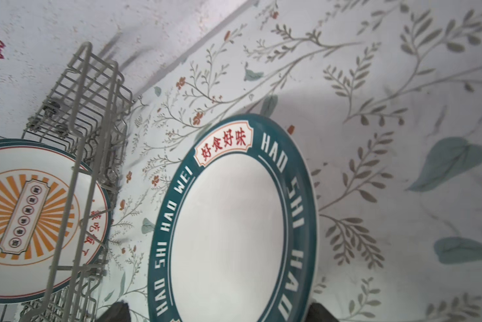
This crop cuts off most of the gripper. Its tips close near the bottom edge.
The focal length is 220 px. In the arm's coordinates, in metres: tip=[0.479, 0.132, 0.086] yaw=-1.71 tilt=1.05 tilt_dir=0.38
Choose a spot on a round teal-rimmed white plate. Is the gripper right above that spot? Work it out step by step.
Round teal-rimmed white plate: pixel (231, 264)
Where the gripper would land: (267, 308)
Gap right in the image ≈ -0.035 m
Gap up in the image ≈ 0.025 m
Image right, in the arm's axes = (cos(yaw), sin(yaw)) = (cos(-1.71), sin(-1.71)) = (-0.139, -0.990)
Image up, in the arm's axes = (-sin(yaw), cos(yaw)) = (0.990, -0.139)
Move = gap right · image right + gap up · image up = -0.035 · (-0.139, -0.990) + 0.025 · (0.990, -0.139) = (0.030, 0.031) m
Target = tip + move = (0.479, 0.132) + (0.030, 0.031) = (0.509, 0.163) m
Length of the move = √(0.030² + 0.031²) = 0.043 m
Lined up (within 0.02 m)? 0.043 ≥ 0.02, so no
